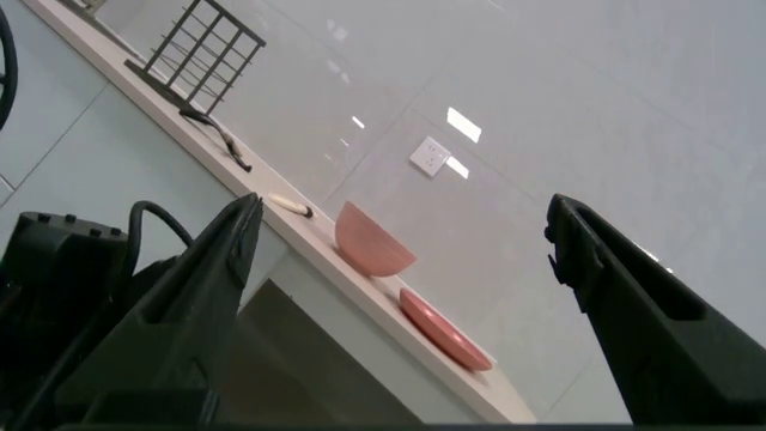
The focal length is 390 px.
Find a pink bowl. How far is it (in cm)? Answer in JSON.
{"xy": [371, 250], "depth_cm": 55.1}
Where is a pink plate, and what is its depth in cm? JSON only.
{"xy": [432, 323], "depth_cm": 49.5}
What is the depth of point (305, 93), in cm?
115.0
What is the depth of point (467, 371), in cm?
49.0
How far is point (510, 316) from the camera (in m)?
0.96
